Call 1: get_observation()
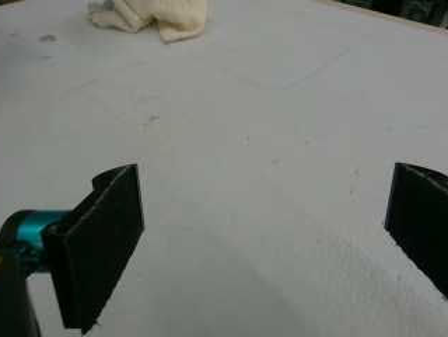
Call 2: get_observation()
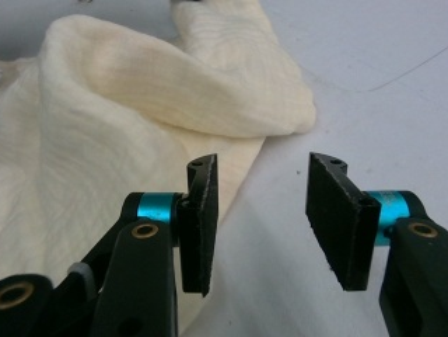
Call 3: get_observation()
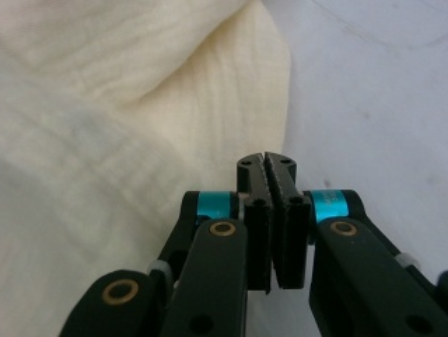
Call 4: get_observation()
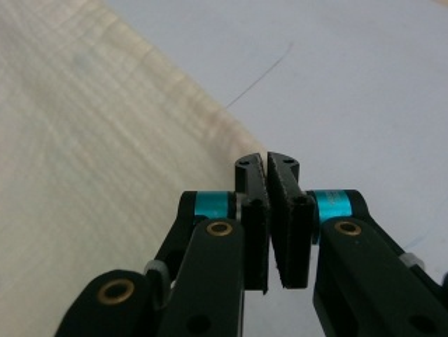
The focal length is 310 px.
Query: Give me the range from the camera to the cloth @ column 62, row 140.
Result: Depth: 18.4 centimetres.
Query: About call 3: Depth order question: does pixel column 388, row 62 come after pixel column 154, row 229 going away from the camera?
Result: yes
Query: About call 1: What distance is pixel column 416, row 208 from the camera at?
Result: That's 8.5 centimetres.
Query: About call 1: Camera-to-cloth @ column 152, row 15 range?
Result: Roughly 38.4 centimetres.
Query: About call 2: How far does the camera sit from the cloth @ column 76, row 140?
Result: Roughly 12.9 centimetres from the viewpoint.
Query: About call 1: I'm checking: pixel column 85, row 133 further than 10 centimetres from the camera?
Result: yes
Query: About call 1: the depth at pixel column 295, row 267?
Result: It's 15.9 centimetres away.
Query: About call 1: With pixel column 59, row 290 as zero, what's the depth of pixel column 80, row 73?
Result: The gap is 25.2 centimetres.
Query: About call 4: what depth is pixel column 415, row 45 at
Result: Roughly 21.0 centimetres.
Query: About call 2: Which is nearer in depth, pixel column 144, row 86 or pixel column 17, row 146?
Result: Pixel column 144, row 86 is closest.
